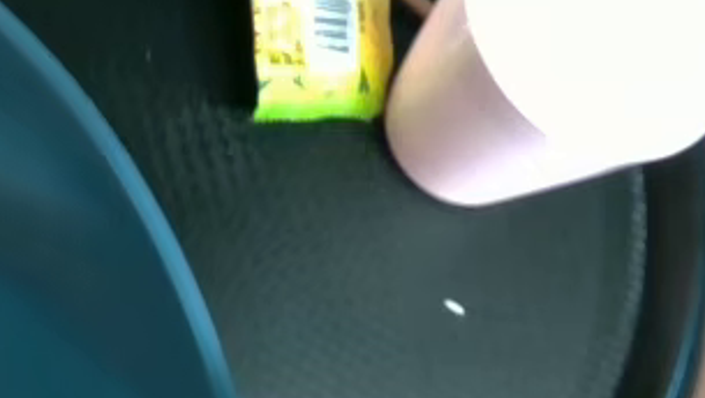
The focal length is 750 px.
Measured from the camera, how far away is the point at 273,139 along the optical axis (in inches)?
9.94

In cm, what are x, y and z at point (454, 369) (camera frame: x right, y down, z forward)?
(3.3, 5.7, 25.2)

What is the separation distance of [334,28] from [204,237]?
76 mm

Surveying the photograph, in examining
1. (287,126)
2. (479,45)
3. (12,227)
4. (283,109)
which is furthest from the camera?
(287,126)

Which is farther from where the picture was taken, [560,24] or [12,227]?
[560,24]

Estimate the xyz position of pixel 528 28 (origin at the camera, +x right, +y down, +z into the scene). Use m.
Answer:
(0.041, -0.041, 0.193)

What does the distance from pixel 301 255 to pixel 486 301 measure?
67 millimetres

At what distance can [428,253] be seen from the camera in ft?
0.854

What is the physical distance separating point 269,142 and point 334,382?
0.082m

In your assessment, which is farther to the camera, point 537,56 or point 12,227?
point 537,56

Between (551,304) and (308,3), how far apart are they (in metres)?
0.132

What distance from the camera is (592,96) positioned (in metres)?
0.194

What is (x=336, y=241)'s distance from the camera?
0.250 meters

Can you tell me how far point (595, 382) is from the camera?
26.8cm

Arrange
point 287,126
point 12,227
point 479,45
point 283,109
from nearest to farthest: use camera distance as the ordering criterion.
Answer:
point 12,227 → point 479,45 → point 283,109 → point 287,126

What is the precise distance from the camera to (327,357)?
23.8cm

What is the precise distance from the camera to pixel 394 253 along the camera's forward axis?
10.07 inches

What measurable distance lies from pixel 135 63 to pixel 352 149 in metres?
0.078

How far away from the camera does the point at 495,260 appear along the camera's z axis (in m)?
0.268

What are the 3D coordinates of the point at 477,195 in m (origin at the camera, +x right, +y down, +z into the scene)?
(0.040, -0.001, 0.253)

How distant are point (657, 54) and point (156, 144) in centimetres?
14.5

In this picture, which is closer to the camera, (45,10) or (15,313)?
(15,313)

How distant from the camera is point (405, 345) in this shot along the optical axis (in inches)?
9.76
